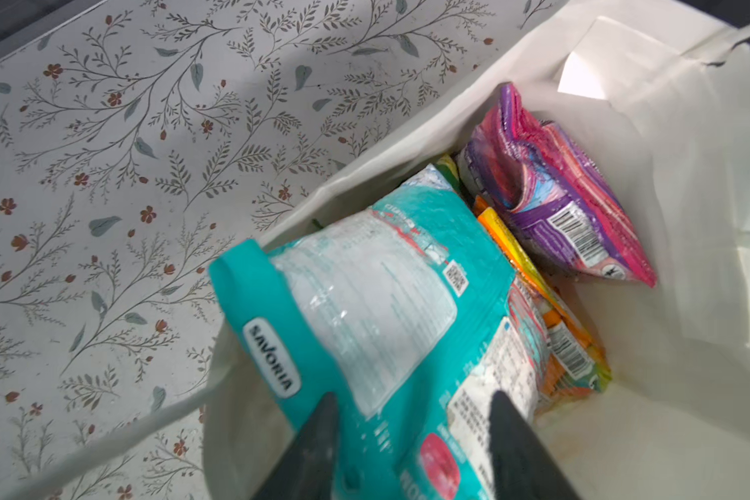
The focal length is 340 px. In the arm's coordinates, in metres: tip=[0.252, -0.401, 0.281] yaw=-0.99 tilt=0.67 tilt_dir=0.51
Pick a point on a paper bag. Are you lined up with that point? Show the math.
Paper bag: pixel (712, 240)
Spot straight below the gripper: (407, 403)
Error right in the image ≈ 0.135 m
Error up in the image ≈ 0.051 m
Image right, in the arm's axes = (cos(yaw), sin(yaw)) = (cos(-0.99), sin(-0.99)) = (0.549, -0.836)
Image up, in the arm's axes = (-sin(yaw), cos(yaw)) = (0.836, 0.549)
Move = error right × image right + error up × image up = 0.135 × (0.549, -0.836) + 0.051 × (0.836, 0.549) = (0.117, -0.085) m
Target = tip + move = (0.252, -0.401) + (0.117, -0.085) = (0.369, -0.486) m
Length of the move = √(0.117² + (-0.085)²) = 0.145 m
Lined up (within 0.02 m)? 0.145 ≥ 0.02, so no
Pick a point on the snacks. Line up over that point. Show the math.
Snacks: pixel (388, 315)
Spot straight below the gripper: (407, 403)
Error right in the image ≈ -0.006 m
Error up in the image ≈ 0.024 m
Image right, in the arm's axes = (cos(yaw), sin(yaw)) = (cos(-0.99), sin(-0.99)) = (0.549, -0.836)
Image up, in the arm's axes = (-sin(yaw), cos(yaw)) = (0.836, 0.549)
Move = error right × image right + error up × image up = -0.006 × (0.549, -0.836) + 0.024 × (0.836, 0.549) = (0.017, 0.018) m
Target = tip + move = (0.252, -0.401) + (0.017, 0.018) = (0.269, -0.383) m
Length of the move = √(0.017² + 0.018²) = 0.025 m
Already lined up (within 0.02 m)? 0.025 ≥ 0.02, so no
